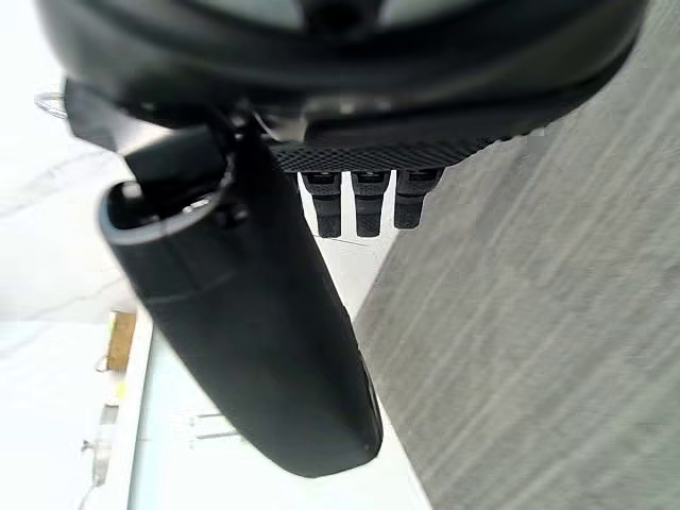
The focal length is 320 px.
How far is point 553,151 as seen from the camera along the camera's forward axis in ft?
2.375

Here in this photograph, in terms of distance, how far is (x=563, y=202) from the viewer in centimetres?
69.1

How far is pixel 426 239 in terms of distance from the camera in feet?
3.445

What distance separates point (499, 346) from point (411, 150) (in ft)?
2.740

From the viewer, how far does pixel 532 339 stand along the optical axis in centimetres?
72.0

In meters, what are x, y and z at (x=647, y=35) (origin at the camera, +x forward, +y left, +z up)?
(0.582, -0.577, 0.425)

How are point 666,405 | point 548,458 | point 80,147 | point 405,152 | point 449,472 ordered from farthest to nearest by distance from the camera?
point 80,147 > point 449,472 > point 548,458 > point 666,405 > point 405,152

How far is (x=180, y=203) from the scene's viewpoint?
0.054 meters

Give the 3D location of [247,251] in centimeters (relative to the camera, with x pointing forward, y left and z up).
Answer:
(4.7, 1.4, 0.1)

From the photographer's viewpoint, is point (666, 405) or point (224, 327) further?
point (666, 405)

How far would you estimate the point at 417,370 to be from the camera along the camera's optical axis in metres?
1.024

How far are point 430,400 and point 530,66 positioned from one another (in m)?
1.046

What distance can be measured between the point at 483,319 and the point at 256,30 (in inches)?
35.32

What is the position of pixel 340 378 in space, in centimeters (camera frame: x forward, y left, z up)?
(6.3, 0.1, -2.4)

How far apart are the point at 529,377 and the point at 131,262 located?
852 millimetres

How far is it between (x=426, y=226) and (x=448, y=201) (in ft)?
0.375

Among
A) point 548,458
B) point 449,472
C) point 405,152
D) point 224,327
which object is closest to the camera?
point 224,327

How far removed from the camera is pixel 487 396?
0.805m

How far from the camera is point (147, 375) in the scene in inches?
34.02

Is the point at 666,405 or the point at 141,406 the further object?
the point at 141,406

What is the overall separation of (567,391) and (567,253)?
0.928 ft

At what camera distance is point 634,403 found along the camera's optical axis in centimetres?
54.7
